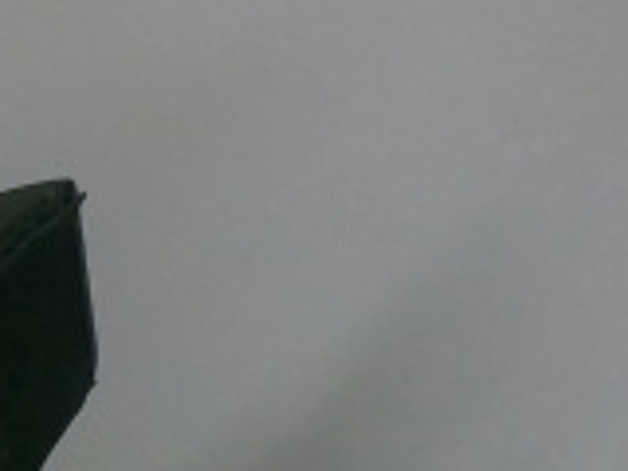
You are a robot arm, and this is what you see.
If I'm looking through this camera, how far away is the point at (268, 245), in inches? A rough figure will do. 7 in
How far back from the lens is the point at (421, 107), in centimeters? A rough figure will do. 21 cm
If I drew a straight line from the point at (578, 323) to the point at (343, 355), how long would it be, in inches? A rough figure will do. 2 in
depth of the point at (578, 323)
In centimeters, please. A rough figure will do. 18 cm
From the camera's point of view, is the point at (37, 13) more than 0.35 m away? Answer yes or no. no
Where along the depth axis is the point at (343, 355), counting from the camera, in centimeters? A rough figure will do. 17 cm
